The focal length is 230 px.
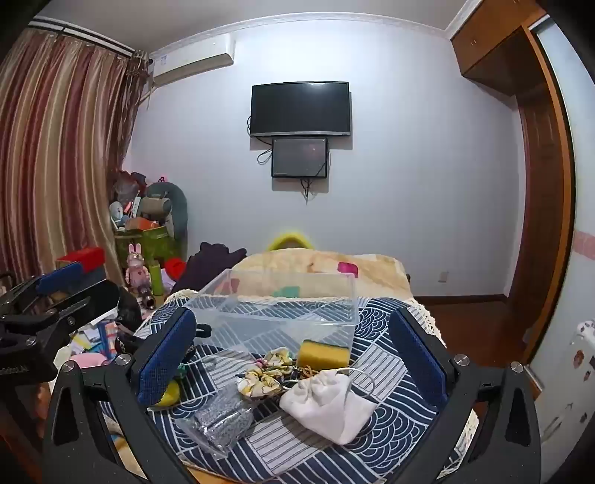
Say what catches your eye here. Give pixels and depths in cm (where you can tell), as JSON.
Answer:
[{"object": "clear plastic bin", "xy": [282, 309]}, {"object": "yellow sponge", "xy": [323, 353], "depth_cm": 26.2}, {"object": "yellow-white scrunchie", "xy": [268, 372], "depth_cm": 22.7}, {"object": "white cloth pouch", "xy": [330, 406], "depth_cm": 17.4}]

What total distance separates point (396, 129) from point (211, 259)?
1.534 m

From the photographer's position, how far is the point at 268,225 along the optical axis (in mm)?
1758

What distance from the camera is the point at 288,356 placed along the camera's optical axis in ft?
0.808

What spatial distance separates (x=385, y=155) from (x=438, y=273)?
3.437ft

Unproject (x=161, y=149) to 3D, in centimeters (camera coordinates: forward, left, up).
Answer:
(173.8, 119.0, 89.6)

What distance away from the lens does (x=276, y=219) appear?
1.737m

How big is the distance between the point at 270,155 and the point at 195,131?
0.722m

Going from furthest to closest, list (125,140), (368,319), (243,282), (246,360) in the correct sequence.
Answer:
(125,140), (243,282), (368,319), (246,360)

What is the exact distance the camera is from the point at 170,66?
1401mm

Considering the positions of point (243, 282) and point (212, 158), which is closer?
point (243, 282)

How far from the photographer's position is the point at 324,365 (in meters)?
0.255

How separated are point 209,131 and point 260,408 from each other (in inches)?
76.12

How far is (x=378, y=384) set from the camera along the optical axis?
0.784ft

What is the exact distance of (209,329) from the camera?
0.971 ft

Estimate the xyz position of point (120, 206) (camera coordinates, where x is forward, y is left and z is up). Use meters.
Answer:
(1.604, 1.506, 0.358)

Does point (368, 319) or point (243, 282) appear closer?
point (368, 319)

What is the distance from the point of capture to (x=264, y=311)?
1.435 ft
